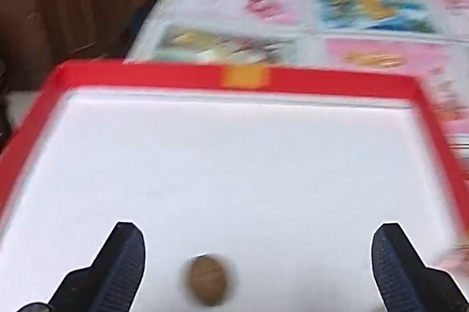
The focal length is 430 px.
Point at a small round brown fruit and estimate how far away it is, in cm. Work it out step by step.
Pixel: (207, 275)
Edge pixels: (186, 281), (229, 281)
Span in pixels = 229 - 186 = 43 px
Real span ≈ 1.8 cm
Depth = focal length · real span / span in pixels = 430 · 1.8 / 43 = 18.0 cm
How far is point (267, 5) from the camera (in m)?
0.43
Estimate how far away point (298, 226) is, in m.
0.22
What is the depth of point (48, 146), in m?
0.25
